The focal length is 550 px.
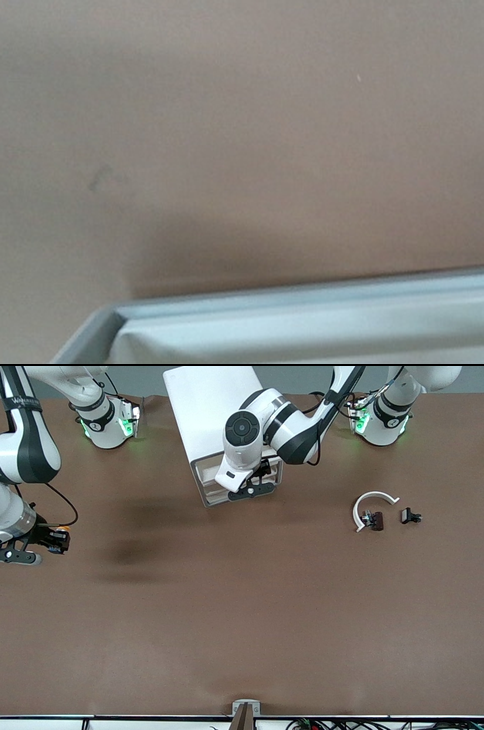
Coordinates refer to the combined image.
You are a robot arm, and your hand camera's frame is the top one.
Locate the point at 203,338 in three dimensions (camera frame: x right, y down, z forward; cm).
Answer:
(-2.2, 9.1, 31.9)

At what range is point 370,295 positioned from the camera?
0.302 m

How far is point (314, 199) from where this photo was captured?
30.7cm

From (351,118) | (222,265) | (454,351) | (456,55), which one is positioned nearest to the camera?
(454,351)

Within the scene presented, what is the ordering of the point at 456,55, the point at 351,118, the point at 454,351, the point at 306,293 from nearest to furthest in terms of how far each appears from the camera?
the point at 454,351 → the point at 456,55 → the point at 351,118 → the point at 306,293

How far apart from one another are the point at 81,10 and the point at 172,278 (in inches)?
6.05

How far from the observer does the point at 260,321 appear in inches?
12.25

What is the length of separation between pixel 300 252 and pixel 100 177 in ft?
0.399

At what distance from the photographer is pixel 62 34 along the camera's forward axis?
1.015 ft

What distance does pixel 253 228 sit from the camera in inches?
12.62

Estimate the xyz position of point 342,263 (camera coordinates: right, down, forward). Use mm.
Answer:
(59, 48, 316)

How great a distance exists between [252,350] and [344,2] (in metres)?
0.194

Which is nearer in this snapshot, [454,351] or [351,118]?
[454,351]

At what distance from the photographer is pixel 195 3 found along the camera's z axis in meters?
0.290

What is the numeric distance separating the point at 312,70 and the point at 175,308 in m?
0.157

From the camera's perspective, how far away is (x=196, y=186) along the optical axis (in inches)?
12.60

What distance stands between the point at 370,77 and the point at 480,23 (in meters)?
0.059

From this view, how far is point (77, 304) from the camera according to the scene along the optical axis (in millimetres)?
363

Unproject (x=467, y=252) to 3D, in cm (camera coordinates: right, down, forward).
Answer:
(12.9, 4.0, 29.8)

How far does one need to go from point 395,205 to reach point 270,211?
0.232 feet

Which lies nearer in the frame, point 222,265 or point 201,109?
point 201,109

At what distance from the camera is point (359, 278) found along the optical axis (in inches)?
12.45
